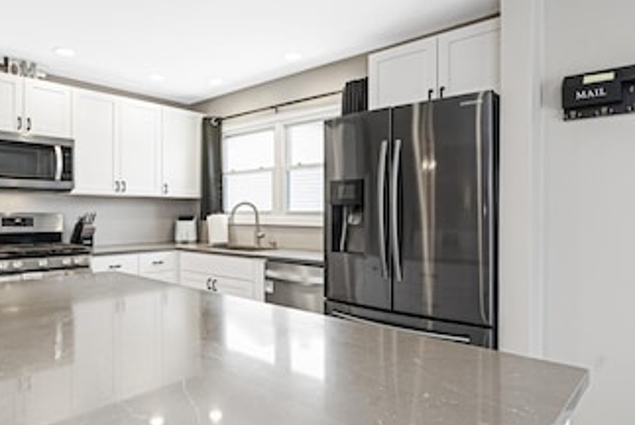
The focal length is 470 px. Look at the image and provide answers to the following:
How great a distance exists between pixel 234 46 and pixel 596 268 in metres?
2.61

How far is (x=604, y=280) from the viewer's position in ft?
7.83

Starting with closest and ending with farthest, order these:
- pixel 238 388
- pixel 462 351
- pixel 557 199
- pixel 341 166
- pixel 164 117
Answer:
pixel 238 388 → pixel 462 351 → pixel 557 199 → pixel 341 166 → pixel 164 117

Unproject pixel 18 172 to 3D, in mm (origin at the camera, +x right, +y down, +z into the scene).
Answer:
(-2362, -318, 3339)

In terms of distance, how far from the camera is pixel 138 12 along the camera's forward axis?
2765 mm

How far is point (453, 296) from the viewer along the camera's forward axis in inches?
99.9

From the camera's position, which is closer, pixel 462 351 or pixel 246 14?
pixel 462 351

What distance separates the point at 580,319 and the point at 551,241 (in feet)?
1.24

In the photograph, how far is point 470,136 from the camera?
2491 millimetres

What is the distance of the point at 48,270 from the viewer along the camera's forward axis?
10.7 ft

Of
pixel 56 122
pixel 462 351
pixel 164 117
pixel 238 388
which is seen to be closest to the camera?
pixel 238 388

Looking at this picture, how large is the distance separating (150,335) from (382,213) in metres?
1.75

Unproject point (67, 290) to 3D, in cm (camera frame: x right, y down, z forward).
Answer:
(-105, 32, 181)

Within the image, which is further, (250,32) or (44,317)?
(250,32)

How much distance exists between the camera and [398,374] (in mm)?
1090

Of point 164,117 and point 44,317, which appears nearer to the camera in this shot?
point 44,317

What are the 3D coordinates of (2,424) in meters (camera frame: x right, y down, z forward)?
(-0.52, 0.35, 0.69)

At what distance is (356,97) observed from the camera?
143 inches

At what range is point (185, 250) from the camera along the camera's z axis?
13.9ft

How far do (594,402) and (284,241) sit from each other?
2568mm

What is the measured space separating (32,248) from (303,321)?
282cm

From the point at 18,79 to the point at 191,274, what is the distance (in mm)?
2160

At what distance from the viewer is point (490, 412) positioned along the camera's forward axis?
926mm
